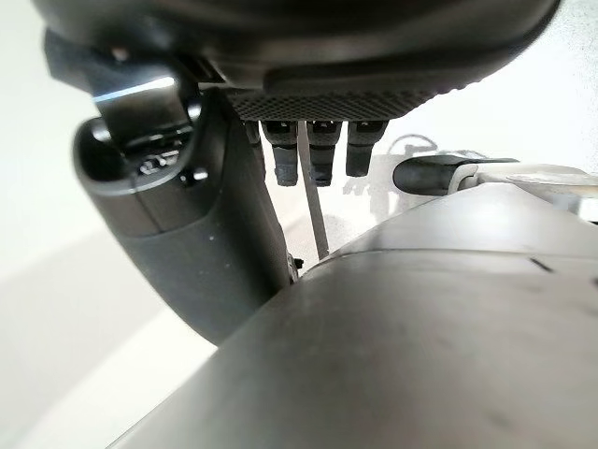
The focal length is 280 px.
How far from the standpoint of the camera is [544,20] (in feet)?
0.170

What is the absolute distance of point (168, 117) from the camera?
0.051 meters

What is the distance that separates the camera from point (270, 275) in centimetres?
7.4

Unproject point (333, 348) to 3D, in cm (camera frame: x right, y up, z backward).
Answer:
(0.9, -2.6, -6.4)

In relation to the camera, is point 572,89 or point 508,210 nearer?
point 508,210

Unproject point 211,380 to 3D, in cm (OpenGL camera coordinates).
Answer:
(-1.8, -3.2, -6.2)

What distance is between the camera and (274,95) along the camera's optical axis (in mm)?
63

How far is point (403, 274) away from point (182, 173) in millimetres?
70

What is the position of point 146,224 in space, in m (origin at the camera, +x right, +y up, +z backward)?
(-0.028, 0.002, -0.054)

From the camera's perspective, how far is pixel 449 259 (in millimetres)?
96

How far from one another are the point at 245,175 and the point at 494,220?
0.123m

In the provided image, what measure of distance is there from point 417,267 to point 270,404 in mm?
63

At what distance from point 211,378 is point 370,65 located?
73mm

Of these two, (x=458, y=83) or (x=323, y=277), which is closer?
(x=458, y=83)

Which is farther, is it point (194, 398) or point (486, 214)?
point (486, 214)

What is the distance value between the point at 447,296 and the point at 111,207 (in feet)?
0.268

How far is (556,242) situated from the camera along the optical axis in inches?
4.15

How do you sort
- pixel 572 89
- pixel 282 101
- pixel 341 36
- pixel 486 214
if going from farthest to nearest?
1. pixel 572 89
2. pixel 486 214
3. pixel 282 101
4. pixel 341 36

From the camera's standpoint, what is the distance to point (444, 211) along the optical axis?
14.6 cm

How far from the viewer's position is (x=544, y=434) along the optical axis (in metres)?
0.043

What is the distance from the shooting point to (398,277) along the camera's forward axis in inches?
3.43

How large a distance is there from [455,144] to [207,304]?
2.106ft

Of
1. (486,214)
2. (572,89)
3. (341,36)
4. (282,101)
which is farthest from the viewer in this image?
(572,89)
